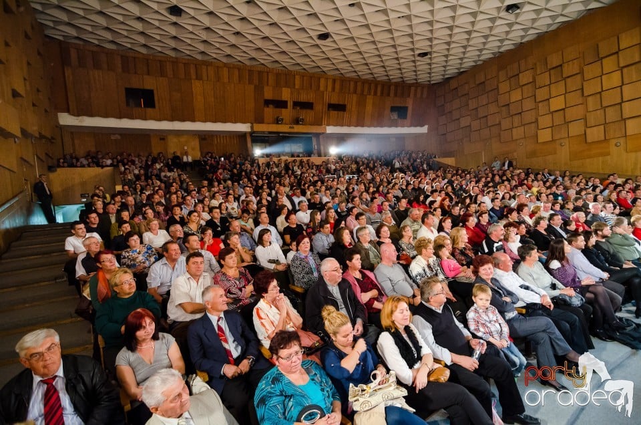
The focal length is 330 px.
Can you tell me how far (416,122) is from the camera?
17.1 metres

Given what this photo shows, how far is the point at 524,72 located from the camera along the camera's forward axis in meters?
12.0

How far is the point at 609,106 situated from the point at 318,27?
8.88 meters

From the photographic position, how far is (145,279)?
3.27m

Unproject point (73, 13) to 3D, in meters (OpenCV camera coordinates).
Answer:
(-6.34, -5.12, 8.58)

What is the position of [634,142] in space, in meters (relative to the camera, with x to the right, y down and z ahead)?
(8.82, -1.98, 9.38)

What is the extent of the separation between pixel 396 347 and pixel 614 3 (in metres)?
12.5

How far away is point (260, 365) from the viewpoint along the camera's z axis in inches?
83.6

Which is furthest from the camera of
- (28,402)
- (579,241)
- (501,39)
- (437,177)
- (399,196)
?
(501,39)

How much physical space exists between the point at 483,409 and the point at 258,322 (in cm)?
146

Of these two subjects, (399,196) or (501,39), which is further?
(501,39)

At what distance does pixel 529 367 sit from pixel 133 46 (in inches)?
509

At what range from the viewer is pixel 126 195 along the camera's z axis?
6148 mm

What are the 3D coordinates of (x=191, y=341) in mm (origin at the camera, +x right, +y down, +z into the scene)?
(-783, 779, 2023)

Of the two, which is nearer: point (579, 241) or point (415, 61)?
point (579, 241)

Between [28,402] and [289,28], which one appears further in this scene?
[289,28]

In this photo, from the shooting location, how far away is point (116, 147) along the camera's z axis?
12.4 meters

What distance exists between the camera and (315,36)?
10703 mm

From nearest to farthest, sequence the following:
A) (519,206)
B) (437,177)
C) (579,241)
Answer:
(579,241) → (519,206) → (437,177)

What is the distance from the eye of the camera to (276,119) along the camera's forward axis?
47.2 feet

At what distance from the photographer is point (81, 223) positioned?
12.7 ft

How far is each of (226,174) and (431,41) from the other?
8.26 m

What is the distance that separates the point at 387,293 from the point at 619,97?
35.8ft
